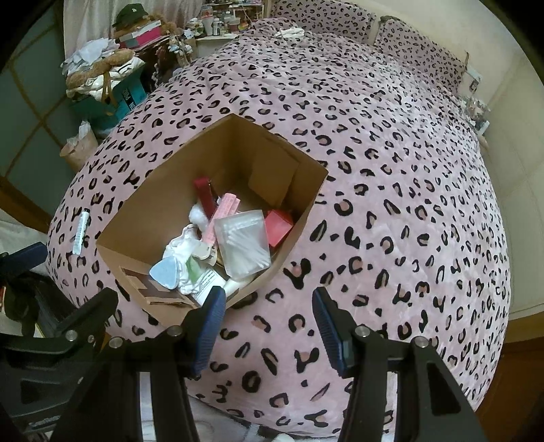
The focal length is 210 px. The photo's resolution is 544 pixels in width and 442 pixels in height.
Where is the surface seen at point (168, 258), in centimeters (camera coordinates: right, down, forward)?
(-13.7, 3.2, 26.6)

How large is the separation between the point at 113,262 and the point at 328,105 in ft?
1.923

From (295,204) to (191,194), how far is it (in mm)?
147

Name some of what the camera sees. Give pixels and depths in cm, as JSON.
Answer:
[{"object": "red carton", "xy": [279, 226], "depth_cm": 30.1}]

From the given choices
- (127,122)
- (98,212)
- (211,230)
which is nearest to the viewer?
(211,230)

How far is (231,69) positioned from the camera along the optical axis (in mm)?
563

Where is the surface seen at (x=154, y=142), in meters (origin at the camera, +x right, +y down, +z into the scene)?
(-0.268, -0.218, 0.411)

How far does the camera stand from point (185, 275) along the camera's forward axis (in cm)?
27.1

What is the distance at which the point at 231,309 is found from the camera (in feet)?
0.994

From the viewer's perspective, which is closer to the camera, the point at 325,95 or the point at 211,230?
the point at 211,230

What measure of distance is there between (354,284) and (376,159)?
283mm

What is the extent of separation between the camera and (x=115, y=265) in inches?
7.29

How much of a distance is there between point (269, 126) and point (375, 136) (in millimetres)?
267

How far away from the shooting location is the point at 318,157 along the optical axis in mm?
399

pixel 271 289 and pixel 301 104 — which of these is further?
pixel 301 104

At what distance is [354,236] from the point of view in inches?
13.25

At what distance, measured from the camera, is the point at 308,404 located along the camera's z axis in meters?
0.241

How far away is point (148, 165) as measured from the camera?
0.391m
